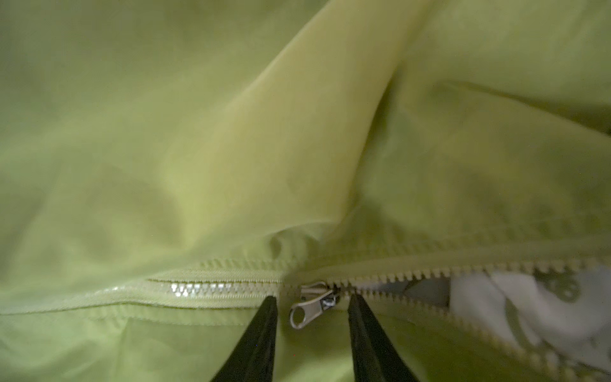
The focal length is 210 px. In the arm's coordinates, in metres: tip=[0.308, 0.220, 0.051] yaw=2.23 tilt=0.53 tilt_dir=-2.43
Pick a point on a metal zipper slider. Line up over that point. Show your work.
Metal zipper slider: at (319, 296)
Spot straight below the gripper: (311, 308)
Gap right in the image ≈ 0.004 m
Gap up in the image ≈ 0.006 m
Image right, in the arm's axes = (cos(yaw), sin(yaw)) = (cos(2.23), sin(2.23)) = (-0.612, 0.790)
Image up, in the arm's axes = (-sin(yaw), cos(yaw)) = (-0.790, -0.612)
Move = gap right × image right + gap up × image up = 0.004 × (-0.612, 0.790) + 0.006 × (-0.790, -0.612) = (-0.007, -0.001) m
Target = tip + move = (0.308, 0.220) + (-0.007, -0.001) = (0.301, 0.219) m
Length of the move = √((-0.007)² + (-0.001)²) = 0.007 m
Lined up to begin with (within 0.02 m)? 0.007 < 0.02, so yes
